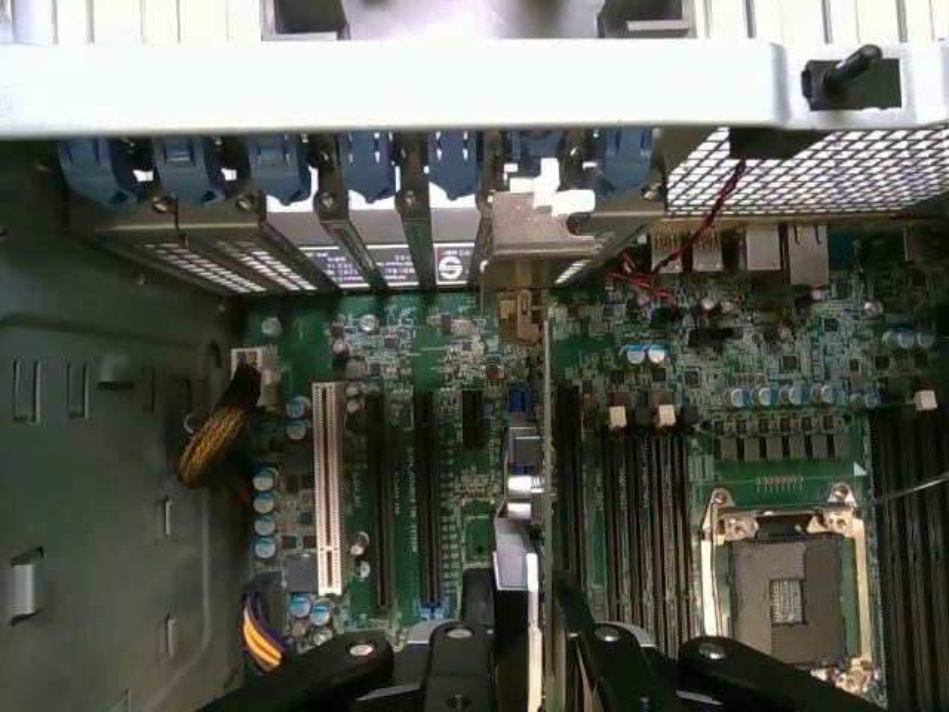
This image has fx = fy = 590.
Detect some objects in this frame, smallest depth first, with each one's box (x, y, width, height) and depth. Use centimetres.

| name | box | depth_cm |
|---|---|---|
| orange and black wire | [242, 596, 50, 76] | 20.6 |
| green motherboard | [246, 266, 703, 431] | 25.8 |

